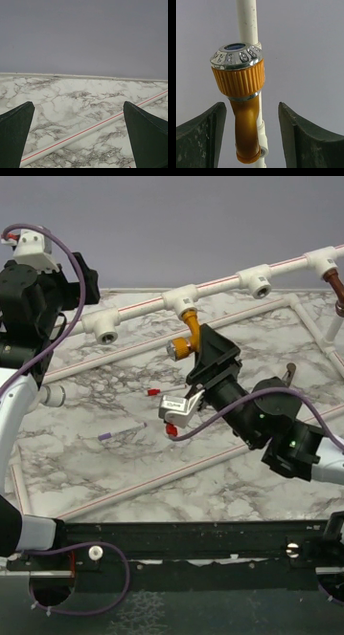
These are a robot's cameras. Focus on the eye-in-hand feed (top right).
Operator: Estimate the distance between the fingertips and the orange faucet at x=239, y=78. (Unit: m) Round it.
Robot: approximately 0.05 meters
